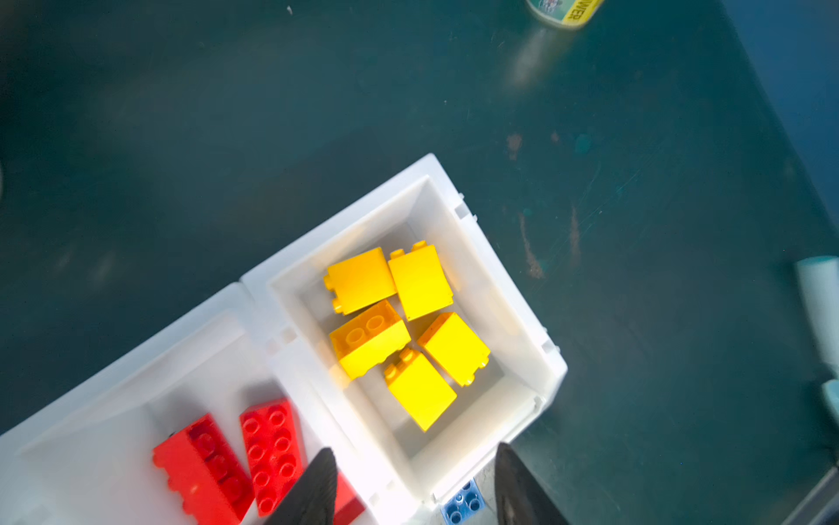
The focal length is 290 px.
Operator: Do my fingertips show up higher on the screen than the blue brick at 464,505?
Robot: Yes
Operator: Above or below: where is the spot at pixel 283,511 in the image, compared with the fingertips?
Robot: Below
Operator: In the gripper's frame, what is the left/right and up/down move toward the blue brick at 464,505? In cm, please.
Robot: Right: 3.8 centimeters, then down: 14.8 centimeters
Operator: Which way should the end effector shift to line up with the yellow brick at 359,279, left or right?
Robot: Left
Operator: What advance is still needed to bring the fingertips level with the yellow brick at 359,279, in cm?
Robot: 11.2 centimeters
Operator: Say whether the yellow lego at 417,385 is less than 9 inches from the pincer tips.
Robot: Yes
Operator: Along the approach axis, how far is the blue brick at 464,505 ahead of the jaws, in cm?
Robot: 6.1 centimeters
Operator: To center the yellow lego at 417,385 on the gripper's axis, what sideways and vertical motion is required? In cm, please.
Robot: Right: 0.4 centimeters, then down: 6.1 centimeters
